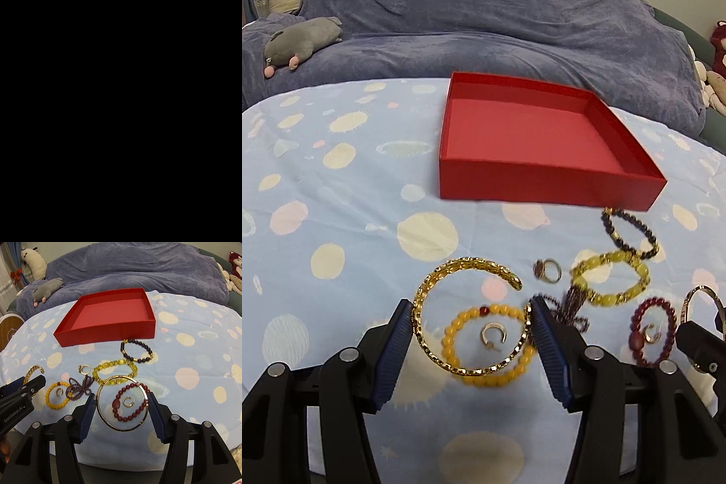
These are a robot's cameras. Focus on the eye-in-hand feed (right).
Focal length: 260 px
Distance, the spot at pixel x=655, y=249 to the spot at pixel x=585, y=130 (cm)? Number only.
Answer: 23.0
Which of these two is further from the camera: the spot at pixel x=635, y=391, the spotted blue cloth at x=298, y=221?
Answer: spotted blue cloth at x=298, y=221
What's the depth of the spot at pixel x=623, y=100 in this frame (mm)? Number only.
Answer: 825
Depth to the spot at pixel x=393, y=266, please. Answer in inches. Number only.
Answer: 7.8
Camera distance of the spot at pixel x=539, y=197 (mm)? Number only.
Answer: 247
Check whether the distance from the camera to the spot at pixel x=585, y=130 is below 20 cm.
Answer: no
